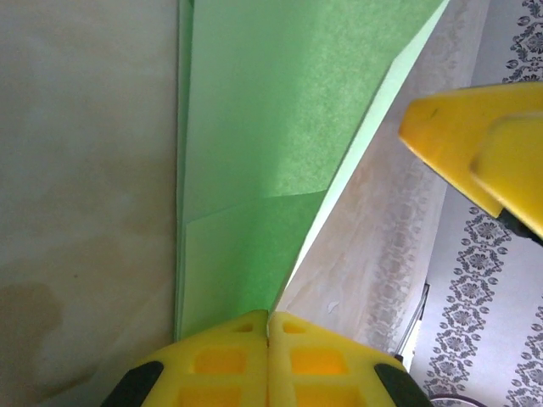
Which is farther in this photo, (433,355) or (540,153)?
(433,355)

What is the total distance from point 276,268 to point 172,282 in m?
0.030

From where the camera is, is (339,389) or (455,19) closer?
(339,389)

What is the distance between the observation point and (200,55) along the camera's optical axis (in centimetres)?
6.8

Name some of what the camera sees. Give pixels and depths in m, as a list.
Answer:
- paper [271,109]: 0.082 m

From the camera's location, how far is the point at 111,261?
2.51 inches

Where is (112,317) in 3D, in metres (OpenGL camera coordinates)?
(-0.031, -0.022, -0.067)

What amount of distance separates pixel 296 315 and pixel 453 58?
307 millimetres

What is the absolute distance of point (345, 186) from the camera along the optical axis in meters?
0.157

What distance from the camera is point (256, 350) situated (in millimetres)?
68

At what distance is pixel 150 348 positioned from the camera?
77 millimetres

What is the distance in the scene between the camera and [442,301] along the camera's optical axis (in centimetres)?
64.4

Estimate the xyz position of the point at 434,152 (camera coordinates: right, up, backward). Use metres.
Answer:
(0.068, 0.022, -0.135)

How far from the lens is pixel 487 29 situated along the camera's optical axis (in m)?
0.505

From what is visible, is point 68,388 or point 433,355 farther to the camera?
point 433,355

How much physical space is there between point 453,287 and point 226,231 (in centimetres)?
66.9

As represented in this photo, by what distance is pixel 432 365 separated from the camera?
2.228 feet

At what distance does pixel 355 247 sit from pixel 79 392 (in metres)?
0.155
